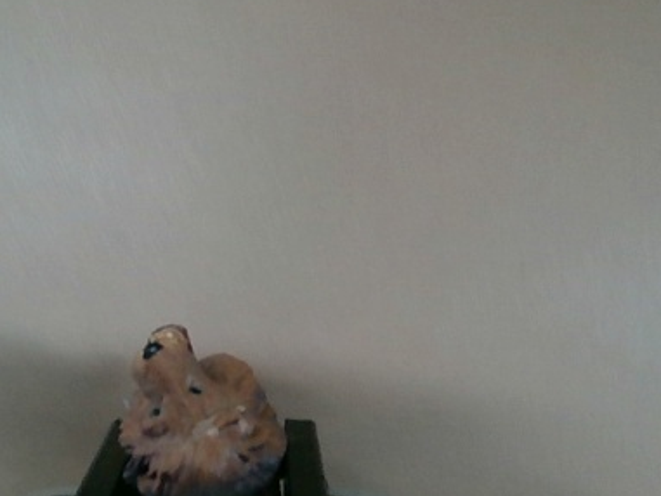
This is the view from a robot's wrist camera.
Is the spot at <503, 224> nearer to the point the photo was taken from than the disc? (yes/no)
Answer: I don't see any disc in this image.
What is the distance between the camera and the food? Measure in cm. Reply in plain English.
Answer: I can't spot any food.
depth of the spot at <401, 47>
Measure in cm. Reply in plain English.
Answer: Seen from the camera, the spot at <401, 47> lies at a depth of 22.4 centimeters.
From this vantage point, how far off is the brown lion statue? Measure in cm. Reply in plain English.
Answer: The camera is separated from the brown lion statue by 12.3 centimeters.
